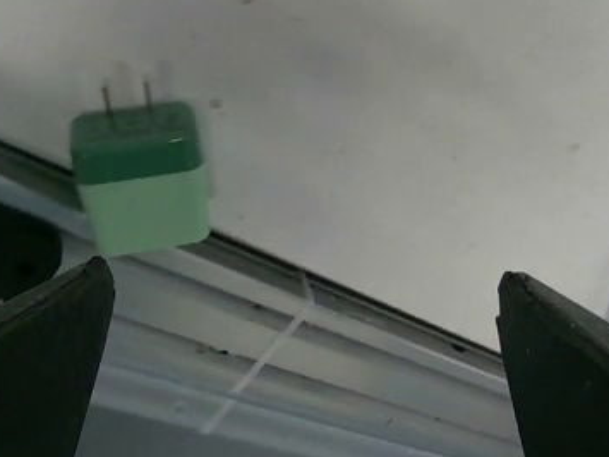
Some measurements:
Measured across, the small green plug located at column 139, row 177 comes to 41 millimeters.
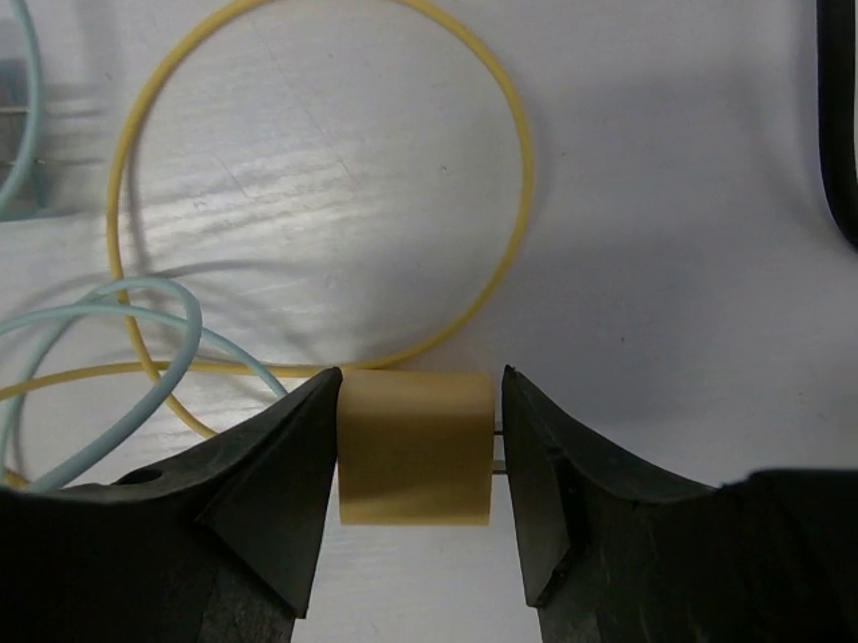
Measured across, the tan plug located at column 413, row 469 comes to 37 millimeters.
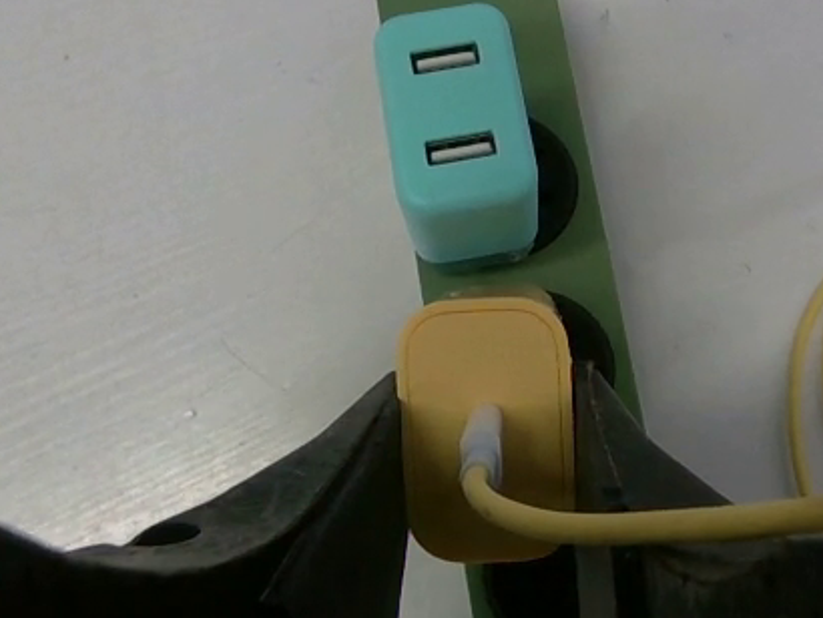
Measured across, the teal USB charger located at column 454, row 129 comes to 25 millimeters.
